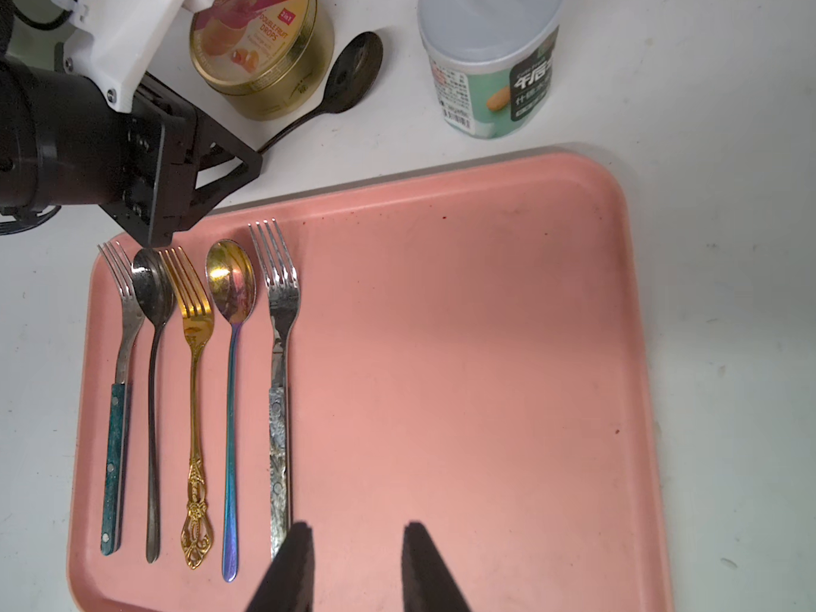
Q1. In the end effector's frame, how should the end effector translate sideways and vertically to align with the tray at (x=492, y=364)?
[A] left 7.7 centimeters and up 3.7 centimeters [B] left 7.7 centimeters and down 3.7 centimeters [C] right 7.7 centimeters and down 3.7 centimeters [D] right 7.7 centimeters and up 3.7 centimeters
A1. C

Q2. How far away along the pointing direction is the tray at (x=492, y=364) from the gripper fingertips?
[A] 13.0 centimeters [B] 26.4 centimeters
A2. A

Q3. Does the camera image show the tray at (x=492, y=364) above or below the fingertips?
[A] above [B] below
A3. A

